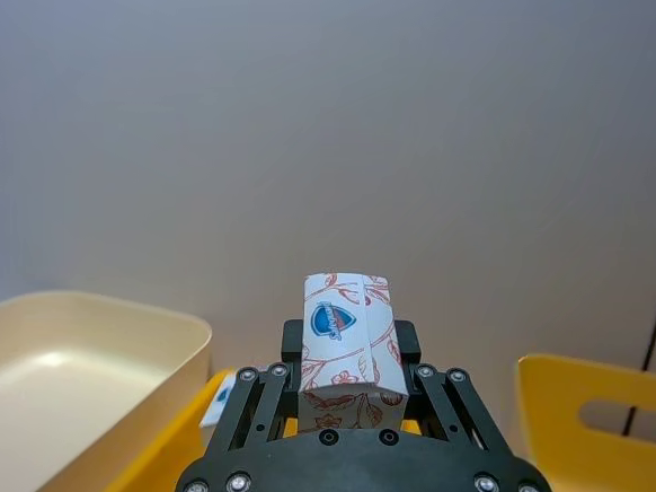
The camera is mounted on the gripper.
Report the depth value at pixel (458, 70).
13.8 in.

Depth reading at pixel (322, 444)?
4.6 in.

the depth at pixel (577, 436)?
14.7 in.

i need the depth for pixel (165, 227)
18.2 in.

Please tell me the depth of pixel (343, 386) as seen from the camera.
5.5 in.

